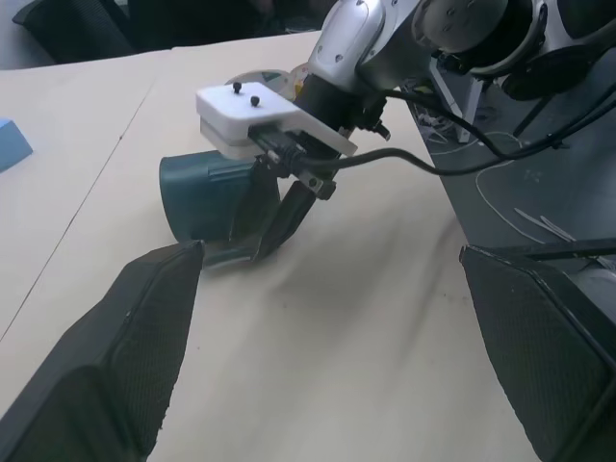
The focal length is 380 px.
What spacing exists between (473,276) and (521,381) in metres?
0.03

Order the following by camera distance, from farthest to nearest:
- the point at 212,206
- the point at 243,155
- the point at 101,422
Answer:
the point at 212,206
the point at 243,155
the point at 101,422

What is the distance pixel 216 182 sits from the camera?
0.29 meters

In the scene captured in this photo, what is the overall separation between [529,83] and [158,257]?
11.53 inches

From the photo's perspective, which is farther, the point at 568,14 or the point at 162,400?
the point at 568,14

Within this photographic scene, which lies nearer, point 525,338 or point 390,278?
point 525,338

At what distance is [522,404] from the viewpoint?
0.242 feet

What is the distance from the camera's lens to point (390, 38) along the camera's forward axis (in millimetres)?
226

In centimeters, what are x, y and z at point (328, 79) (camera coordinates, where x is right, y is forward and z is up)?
(1.3, 24.3, 9.8)

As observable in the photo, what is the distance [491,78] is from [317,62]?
128mm

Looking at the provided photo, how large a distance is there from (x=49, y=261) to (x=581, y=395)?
1.353 feet

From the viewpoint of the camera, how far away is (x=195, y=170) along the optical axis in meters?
0.30

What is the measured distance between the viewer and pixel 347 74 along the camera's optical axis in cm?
24.0

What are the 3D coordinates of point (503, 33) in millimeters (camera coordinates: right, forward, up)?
(125, 240, 128)

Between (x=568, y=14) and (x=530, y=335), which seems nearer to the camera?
(x=530, y=335)

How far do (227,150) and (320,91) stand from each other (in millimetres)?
79

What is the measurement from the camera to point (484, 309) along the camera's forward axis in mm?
90

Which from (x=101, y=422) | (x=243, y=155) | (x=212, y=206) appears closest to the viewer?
(x=101, y=422)

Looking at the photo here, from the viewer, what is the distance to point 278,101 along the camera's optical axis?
0.736 ft

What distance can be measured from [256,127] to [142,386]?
6.52 inches

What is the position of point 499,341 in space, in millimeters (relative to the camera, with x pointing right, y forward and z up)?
(42, 83, -24)

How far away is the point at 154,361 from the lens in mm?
69

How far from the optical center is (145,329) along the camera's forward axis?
0.07 meters
